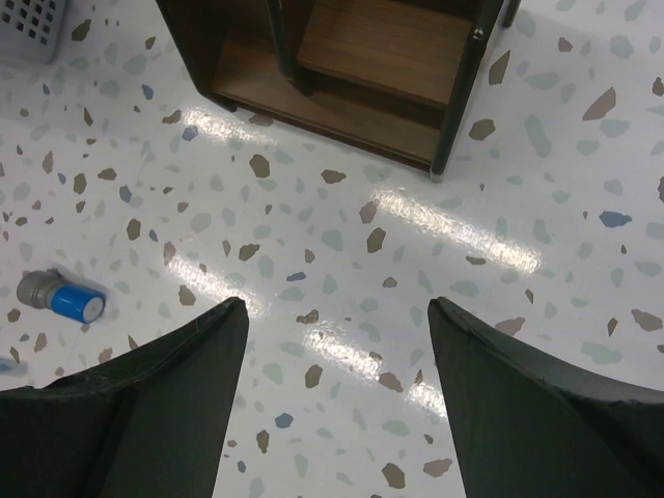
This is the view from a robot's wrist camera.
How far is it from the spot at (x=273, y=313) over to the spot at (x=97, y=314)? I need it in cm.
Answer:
16.4 cm.
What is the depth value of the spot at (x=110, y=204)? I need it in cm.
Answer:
36.5 cm.
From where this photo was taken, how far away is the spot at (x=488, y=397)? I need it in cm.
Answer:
9.0 cm.
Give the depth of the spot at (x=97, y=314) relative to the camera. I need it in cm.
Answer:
36.0 cm.
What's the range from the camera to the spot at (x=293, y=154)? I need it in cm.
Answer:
32.9 cm.
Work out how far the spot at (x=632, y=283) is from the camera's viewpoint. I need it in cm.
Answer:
27.9 cm.
